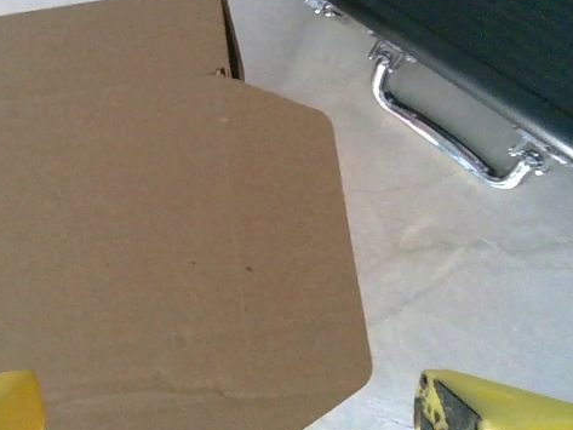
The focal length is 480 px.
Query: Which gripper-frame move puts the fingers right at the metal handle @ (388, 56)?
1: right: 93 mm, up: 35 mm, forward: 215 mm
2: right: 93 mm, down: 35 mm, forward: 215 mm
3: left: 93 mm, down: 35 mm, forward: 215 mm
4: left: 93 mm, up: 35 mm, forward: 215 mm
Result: 1
